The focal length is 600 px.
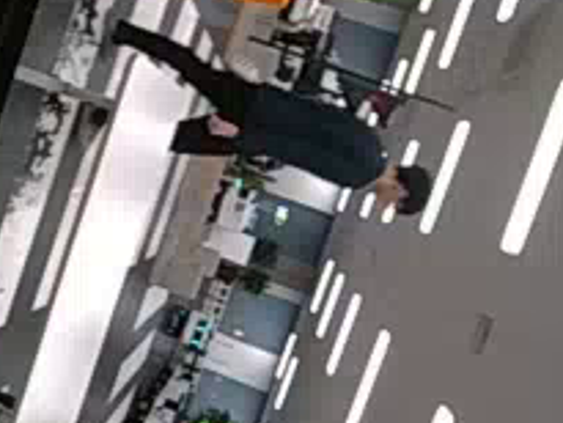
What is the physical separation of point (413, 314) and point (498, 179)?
1.63 meters

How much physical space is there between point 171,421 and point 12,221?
8619mm

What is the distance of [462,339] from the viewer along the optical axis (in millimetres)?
4612

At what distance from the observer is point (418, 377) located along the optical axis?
17.291 feet

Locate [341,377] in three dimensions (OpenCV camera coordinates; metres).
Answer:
(0.759, 2.184, 8.086)

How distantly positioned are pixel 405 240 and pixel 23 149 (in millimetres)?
5858

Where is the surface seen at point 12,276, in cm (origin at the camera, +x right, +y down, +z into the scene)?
(-130.7, 31.7, 274.8)

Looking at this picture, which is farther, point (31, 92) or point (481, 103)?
point (481, 103)

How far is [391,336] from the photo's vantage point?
258.87 inches

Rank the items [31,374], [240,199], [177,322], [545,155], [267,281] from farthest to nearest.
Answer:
1. [267,281]
2. [177,322]
3. [240,199]
4. [545,155]
5. [31,374]

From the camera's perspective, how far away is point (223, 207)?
967.5 centimetres

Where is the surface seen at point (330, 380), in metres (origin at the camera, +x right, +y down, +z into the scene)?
(0.666, 2.400, 8.715)

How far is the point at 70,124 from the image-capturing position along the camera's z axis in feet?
9.36

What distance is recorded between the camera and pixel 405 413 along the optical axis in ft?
17.19

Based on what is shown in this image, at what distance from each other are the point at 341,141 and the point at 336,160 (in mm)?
90

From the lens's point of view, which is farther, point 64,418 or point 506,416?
point 506,416

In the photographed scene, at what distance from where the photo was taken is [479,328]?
14.398 ft

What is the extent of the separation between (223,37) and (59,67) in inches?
144.95

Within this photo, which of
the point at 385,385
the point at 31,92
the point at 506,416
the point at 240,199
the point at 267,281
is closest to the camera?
the point at 31,92

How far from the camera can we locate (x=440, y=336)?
5110mm

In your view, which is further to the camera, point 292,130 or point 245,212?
point 245,212

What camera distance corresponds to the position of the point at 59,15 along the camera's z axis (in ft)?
7.71

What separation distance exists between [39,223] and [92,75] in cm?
80.2
